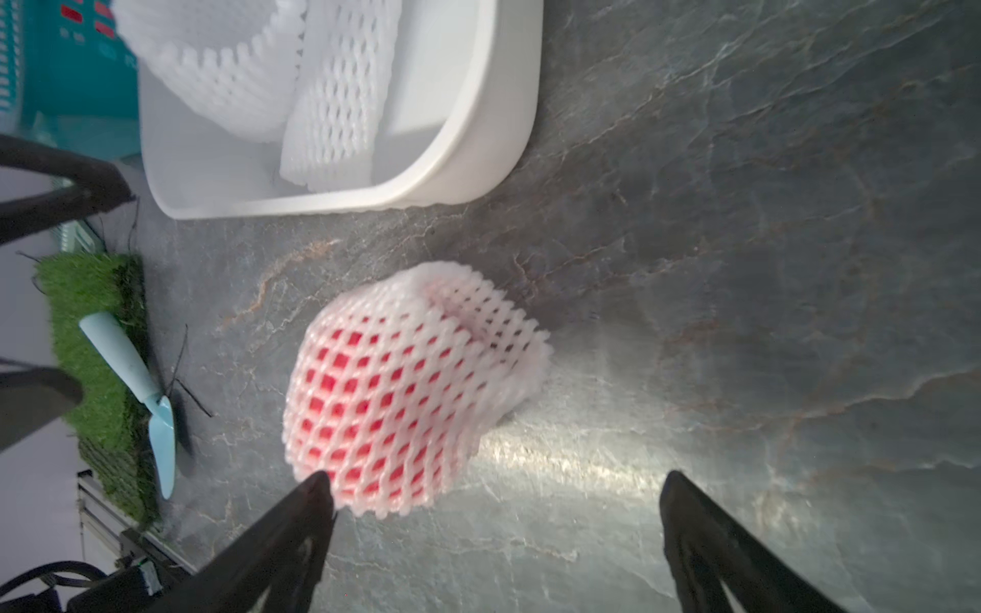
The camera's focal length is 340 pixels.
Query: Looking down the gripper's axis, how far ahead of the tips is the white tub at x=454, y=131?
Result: about 2.0 in
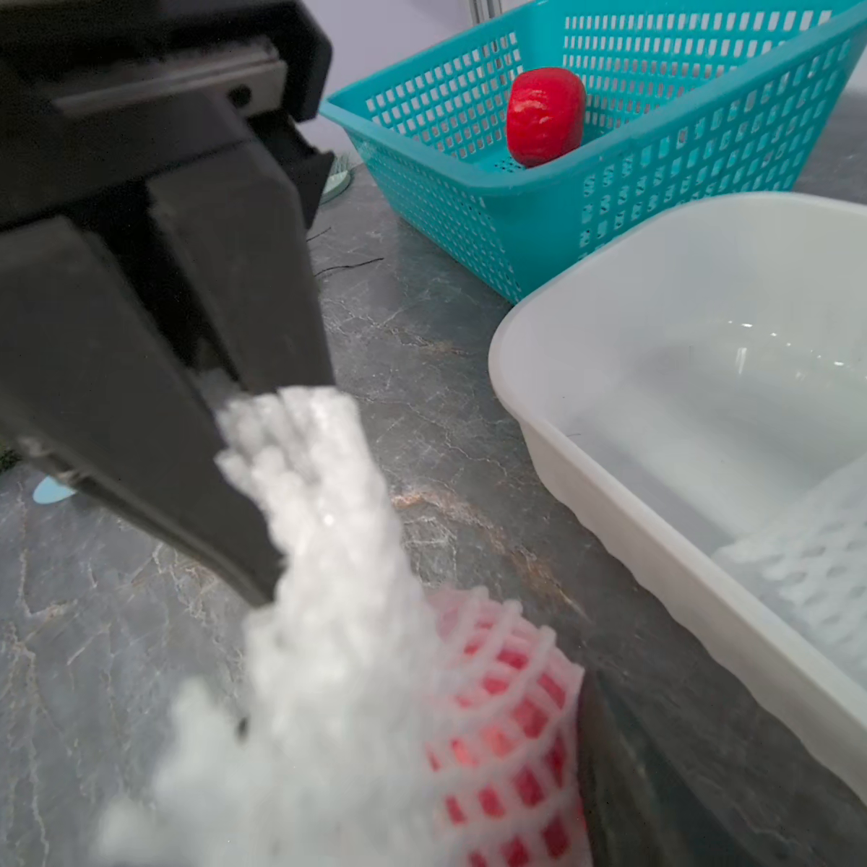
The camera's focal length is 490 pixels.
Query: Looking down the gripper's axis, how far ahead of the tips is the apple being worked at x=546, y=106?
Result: about 15.9 in
